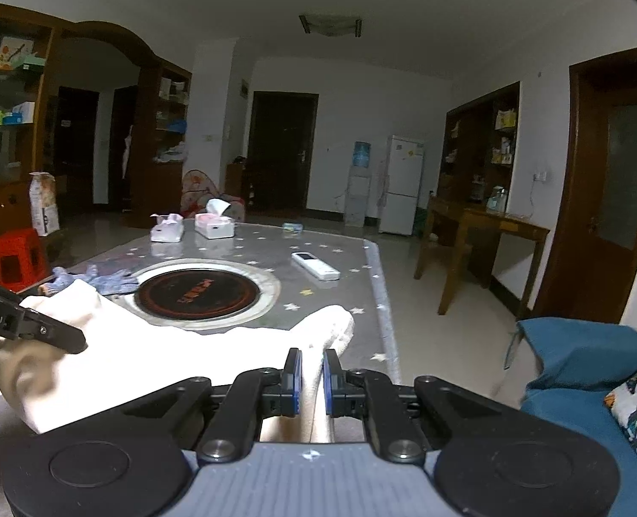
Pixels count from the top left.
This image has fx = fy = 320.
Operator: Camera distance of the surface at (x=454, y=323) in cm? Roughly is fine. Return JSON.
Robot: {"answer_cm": 208}
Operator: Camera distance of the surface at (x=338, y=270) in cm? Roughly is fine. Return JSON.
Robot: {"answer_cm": 74}
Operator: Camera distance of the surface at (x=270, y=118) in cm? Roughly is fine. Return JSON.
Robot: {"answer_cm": 474}
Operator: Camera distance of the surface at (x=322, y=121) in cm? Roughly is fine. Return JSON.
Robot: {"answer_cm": 469}
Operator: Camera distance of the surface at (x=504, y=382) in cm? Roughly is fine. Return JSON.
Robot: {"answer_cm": 99}
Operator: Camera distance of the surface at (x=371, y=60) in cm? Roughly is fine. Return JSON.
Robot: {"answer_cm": 421}
